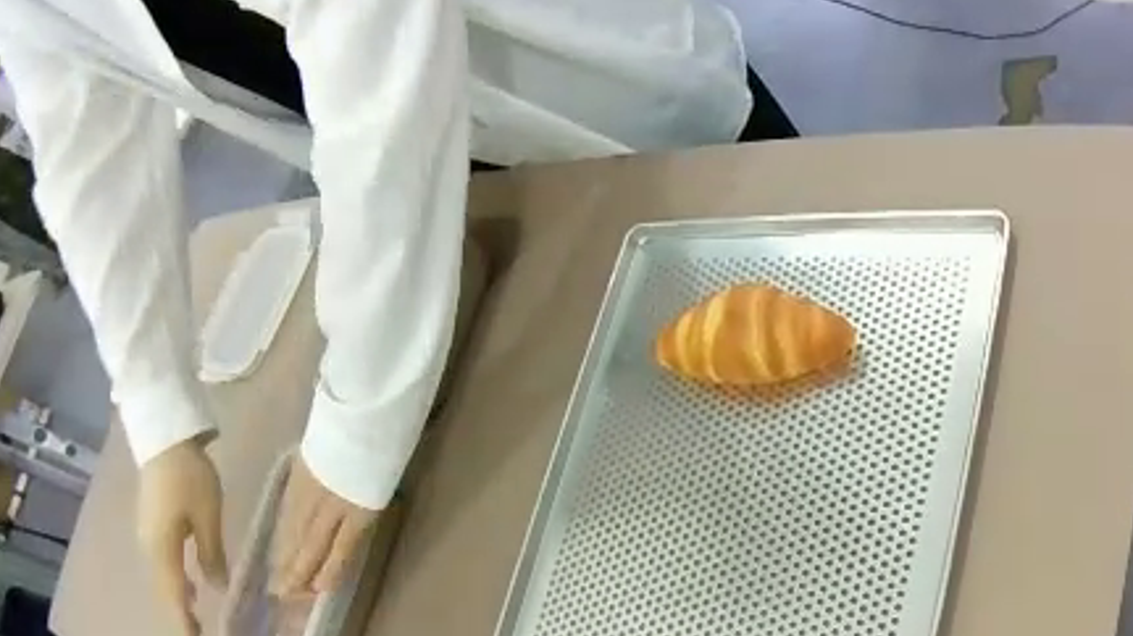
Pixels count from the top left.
Width-wise, the golden croissant-shaped bread at pixel (755,337) comes in at seven centimetres.
The distance of the golden croissant-shaped bread at pixel (755,337) from the tray at pixel (755,592) is about sixteen centimetres.
